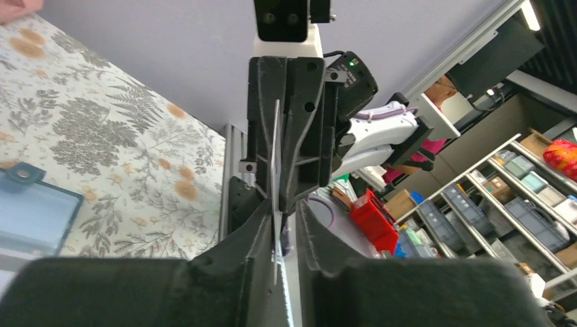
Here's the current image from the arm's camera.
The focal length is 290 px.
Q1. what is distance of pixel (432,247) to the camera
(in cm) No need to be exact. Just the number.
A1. 368

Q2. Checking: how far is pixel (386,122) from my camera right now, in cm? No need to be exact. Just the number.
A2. 46

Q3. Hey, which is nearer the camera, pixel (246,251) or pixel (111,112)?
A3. pixel (246,251)

